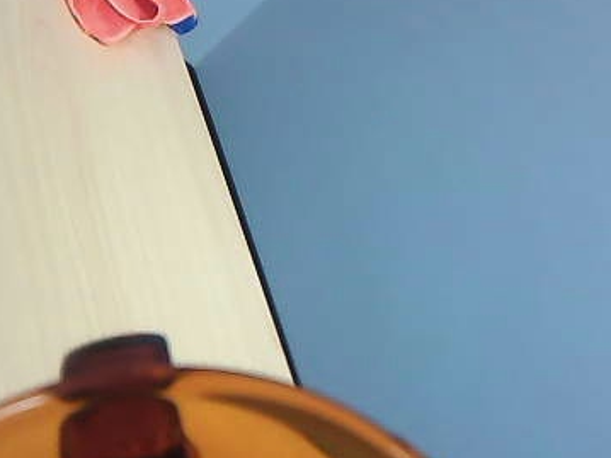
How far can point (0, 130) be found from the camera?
52.2cm

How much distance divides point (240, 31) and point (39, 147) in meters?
2.012

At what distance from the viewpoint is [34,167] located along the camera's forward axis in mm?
528

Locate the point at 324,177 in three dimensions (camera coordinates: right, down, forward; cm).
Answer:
(5.0, -13.7, 209.2)

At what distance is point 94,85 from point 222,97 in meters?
1.819

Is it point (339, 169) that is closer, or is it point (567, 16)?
point (567, 16)

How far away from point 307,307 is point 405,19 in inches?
31.65

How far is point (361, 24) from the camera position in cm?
217.6

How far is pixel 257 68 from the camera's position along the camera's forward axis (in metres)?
2.382

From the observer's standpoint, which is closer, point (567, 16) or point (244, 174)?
point (567, 16)

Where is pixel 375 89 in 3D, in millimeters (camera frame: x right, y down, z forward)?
(184, -369, 2075)

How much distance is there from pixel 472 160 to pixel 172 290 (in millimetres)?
1368

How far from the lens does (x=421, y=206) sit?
1.880m

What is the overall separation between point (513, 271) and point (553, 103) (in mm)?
390

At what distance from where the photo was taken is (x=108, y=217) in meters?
0.561

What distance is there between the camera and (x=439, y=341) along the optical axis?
1.738 m

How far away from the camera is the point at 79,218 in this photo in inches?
21.05

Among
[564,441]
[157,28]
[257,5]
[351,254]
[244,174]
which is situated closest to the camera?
[157,28]

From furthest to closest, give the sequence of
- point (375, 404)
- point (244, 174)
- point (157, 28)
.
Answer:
point (244, 174)
point (375, 404)
point (157, 28)

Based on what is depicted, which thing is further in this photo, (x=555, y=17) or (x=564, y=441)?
(x=555, y=17)

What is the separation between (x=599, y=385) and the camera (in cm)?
151.2

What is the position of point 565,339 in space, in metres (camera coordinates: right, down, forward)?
(0.522, 0.223, 1.576)

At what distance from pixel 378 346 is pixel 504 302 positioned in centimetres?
31.9
